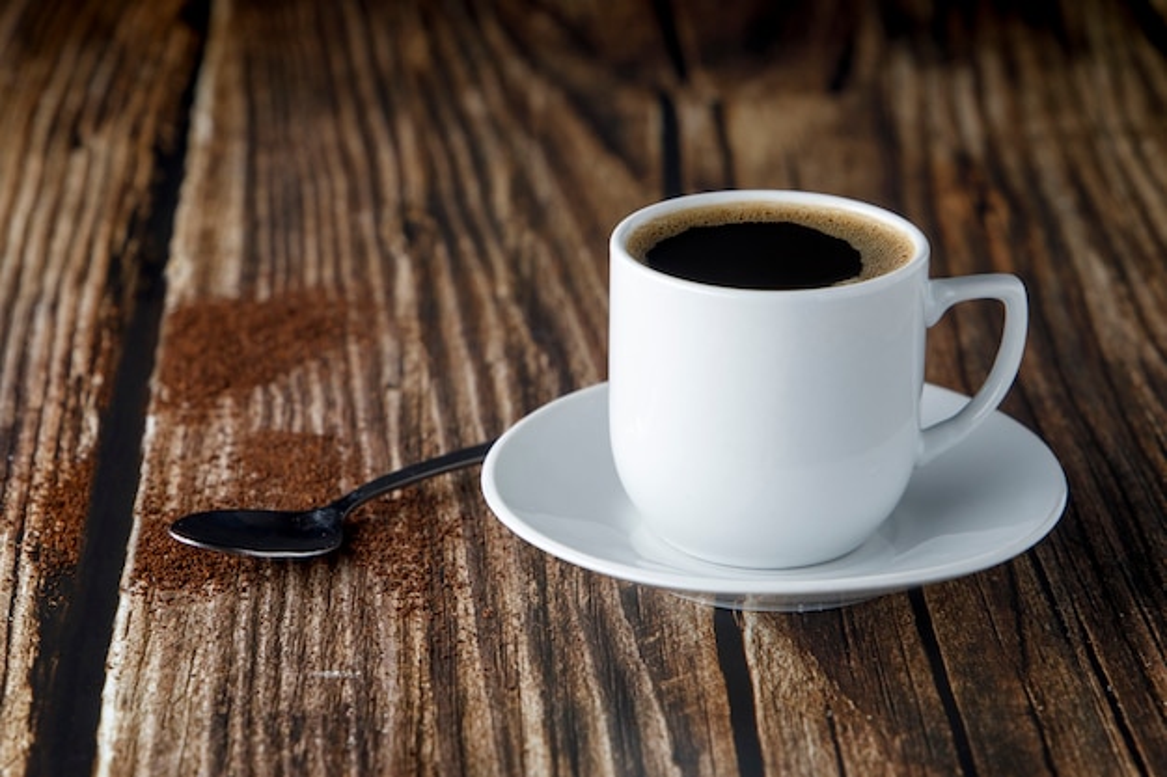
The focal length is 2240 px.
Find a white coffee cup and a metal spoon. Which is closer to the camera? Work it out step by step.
White coffee cup: at (780, 392), depth: about 54.5 cm
Metal spoon: at (304, 522), depth: about 61.5 cm
Compare the depths: 54.5 < 61.5
Closer: white coffee cup
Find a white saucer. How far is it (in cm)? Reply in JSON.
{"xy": [897, 558], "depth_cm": 57.1}
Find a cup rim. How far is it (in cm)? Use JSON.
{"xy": [768, 196], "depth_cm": 60.1}
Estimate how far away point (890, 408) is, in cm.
55.9
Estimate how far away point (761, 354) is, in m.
0.54
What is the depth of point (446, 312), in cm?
77.1
